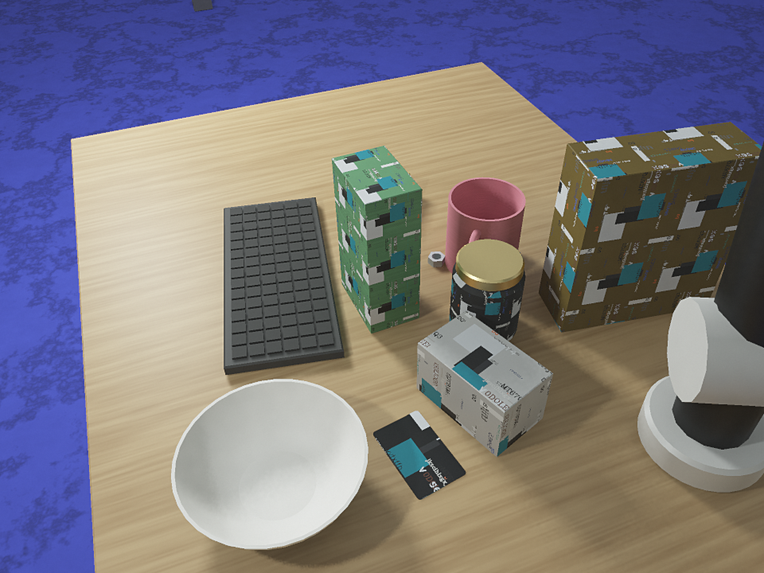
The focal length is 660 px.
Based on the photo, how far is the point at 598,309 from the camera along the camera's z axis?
2.410ft

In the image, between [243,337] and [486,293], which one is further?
[243,337]

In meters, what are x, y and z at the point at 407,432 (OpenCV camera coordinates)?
(0.025, 0.145, 0.651)

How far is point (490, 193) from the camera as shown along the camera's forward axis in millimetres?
824

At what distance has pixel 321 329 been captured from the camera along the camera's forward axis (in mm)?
736

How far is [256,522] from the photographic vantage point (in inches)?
22.81

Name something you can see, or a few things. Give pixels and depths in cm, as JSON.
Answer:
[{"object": "keyboard", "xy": [277, 288], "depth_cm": 79.3}]

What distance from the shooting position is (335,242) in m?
0.88

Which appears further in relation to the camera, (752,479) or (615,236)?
(615,236)

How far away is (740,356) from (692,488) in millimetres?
158

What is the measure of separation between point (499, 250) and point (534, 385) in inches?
6.45

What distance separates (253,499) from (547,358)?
343 mm

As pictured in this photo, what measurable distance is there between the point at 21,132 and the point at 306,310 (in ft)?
7.37

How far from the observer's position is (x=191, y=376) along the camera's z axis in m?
0.71

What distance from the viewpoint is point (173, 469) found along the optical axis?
0.57 m

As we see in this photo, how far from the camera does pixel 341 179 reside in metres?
0.68

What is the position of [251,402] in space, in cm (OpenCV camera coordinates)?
(-12.7, 11.3, 63.7)

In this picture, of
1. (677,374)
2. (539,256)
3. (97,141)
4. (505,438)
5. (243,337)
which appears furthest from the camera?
(97,141)
